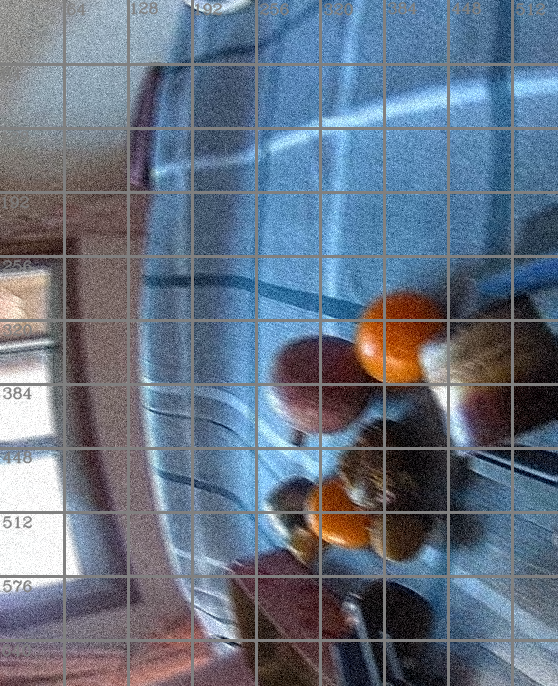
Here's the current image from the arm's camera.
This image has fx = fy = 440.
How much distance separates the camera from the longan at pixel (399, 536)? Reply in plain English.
It's roughly 18.0 centimetres from the lens.
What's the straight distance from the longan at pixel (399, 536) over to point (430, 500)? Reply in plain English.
Looks like 2.2 centimetres.
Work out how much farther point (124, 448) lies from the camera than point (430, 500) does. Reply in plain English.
It's 122.5 centimetres deeper.
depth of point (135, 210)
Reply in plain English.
The camera is 226.6 centimetres from point (135, 210).
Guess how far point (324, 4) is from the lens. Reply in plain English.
23.5 centimetres from the camera.
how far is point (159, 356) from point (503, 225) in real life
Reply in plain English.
It's about 35.5 centimetres.
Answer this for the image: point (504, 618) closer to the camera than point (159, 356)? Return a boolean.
true
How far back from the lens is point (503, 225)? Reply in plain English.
Its depth is about 14.2 centimetres.
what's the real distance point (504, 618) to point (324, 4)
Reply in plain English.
Estimated: 37.2 centimetres.
